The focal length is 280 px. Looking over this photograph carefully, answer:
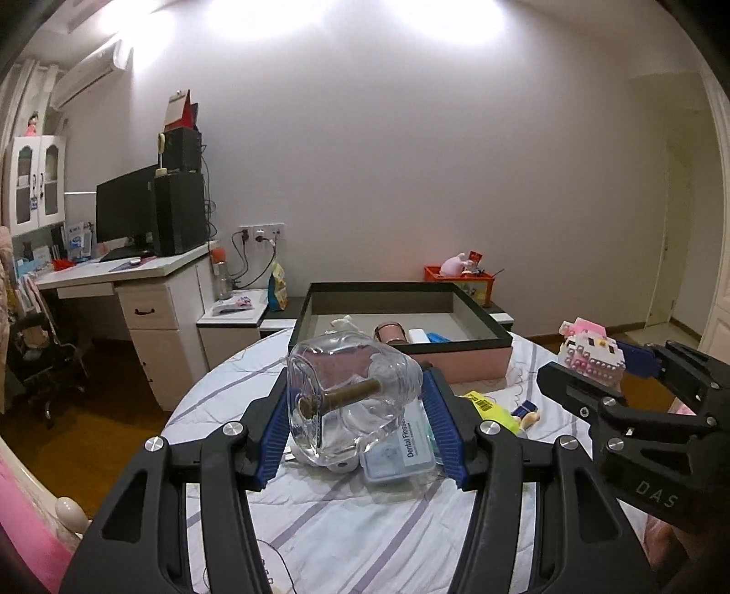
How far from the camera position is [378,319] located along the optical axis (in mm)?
499

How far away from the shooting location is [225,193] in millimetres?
1257

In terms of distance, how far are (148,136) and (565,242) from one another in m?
2.691

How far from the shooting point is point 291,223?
1.346 metres

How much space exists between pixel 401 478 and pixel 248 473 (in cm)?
18.9

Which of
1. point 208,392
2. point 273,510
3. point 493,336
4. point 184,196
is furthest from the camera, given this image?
point 184,196

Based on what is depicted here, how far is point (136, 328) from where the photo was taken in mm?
906

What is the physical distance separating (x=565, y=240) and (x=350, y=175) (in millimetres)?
1444

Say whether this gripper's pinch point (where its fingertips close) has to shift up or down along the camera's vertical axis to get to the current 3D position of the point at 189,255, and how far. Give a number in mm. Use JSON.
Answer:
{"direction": "up", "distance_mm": 227}

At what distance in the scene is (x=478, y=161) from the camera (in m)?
1.280

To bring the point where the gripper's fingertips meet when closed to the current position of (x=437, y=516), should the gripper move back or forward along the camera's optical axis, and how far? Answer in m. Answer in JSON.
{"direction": "forward", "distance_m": 0.033}

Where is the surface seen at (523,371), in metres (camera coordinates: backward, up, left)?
(-0.336, -0.098, -0.231)

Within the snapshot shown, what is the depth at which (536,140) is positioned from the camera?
1.233 meters

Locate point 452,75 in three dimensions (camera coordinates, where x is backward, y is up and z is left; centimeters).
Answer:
(-109.2, 122.1, -51.1)

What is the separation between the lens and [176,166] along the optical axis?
0.933 metres

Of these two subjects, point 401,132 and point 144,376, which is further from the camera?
point 144,376

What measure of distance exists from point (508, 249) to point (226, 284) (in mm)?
1570

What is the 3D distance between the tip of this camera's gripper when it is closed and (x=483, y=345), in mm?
238

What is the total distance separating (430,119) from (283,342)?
53.04 inches

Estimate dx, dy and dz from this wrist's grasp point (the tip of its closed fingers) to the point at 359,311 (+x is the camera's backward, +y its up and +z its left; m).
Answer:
(-0.392, 0.015, -0.002)

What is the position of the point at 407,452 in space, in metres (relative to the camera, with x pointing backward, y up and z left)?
(-0.198, -0.120, -0.039)

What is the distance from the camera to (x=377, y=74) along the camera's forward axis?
1.085 meters

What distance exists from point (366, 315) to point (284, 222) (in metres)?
1.004

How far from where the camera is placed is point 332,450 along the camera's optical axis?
0.327ft

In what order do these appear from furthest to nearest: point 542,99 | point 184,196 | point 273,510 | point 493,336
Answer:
1. point 542,99
2. point 184,196
3. point 493,336
4. point 273,510

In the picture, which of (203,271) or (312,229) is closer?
(203,271)

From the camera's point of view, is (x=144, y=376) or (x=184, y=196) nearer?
(x=184, y=196)
